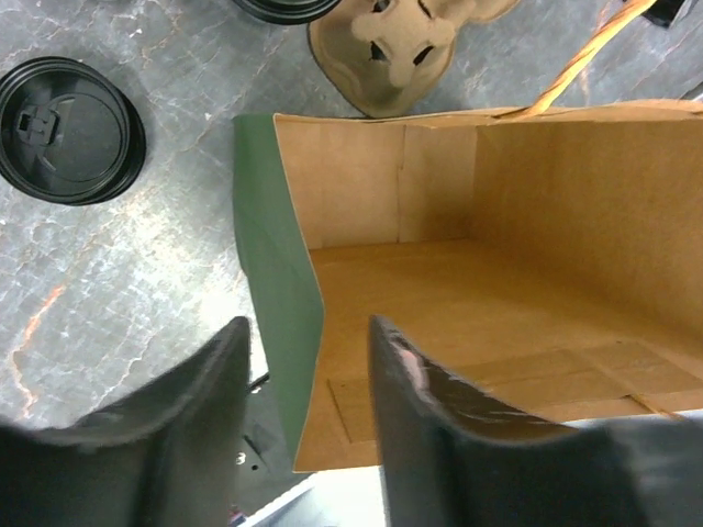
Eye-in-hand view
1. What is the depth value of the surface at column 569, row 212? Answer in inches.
12.4 inches.
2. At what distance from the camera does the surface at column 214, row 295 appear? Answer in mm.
399 millimetres.
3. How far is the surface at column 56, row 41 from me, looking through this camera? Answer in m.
0.318 metres.
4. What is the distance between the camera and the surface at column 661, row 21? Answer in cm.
26.8 centimetres.
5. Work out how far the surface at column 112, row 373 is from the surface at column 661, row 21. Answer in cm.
45.3 centimetres.
